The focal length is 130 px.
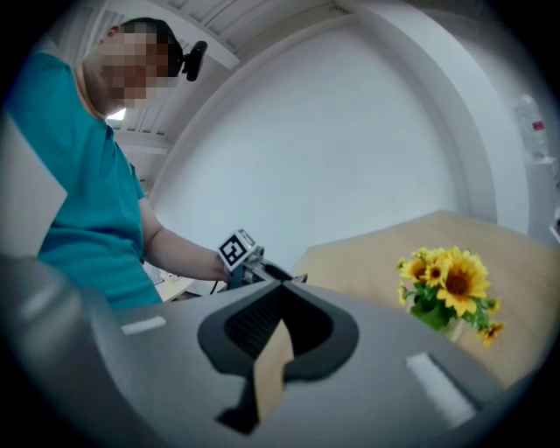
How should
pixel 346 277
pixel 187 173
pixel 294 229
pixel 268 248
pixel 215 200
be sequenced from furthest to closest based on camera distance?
pixel 187 173 > pixel 215 200 > pixel 268 248 > pixel 294 229 > pixel 346 277

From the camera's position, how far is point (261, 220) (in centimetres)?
116.7

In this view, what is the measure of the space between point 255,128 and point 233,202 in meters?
0.729

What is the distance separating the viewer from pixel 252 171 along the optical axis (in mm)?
1106

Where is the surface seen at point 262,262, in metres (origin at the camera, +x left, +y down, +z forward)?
(0.042, 0.102, 0.316)

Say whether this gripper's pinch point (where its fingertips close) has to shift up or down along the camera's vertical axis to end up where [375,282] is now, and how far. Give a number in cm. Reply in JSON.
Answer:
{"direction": "down", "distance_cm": 14.5}

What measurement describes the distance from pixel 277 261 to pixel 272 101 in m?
1.407

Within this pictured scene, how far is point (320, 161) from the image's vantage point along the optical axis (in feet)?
2.772

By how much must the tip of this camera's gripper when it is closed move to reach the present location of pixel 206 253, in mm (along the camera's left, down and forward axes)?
(178, 27, 195)

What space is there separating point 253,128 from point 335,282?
4.186ft

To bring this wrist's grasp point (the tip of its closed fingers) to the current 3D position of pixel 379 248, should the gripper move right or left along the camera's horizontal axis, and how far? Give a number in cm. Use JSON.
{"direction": "right", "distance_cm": 48.0}

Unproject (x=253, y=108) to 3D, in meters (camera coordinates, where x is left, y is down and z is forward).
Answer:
(0.241, -1.022, 0.975)

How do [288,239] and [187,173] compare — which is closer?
[288,239]

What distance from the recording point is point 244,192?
3.896ft

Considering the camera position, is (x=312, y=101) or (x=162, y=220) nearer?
(x=312, y=101)

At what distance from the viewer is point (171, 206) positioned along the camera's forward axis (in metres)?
2.020

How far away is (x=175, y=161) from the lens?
1730mm

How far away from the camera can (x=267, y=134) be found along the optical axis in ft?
3.195

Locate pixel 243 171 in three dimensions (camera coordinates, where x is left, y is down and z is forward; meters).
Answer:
(0.333, -0.463, 1.149)

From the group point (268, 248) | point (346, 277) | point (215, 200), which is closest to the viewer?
point (346, 277)

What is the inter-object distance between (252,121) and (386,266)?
54.38 inches

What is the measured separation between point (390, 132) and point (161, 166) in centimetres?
316.9

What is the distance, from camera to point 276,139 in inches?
37.44

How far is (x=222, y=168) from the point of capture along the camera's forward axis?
49.57 inches

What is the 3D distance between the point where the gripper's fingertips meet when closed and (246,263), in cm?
17.4

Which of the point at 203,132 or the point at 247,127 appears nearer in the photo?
the point at 247,127

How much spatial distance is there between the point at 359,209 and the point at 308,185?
0.387 m
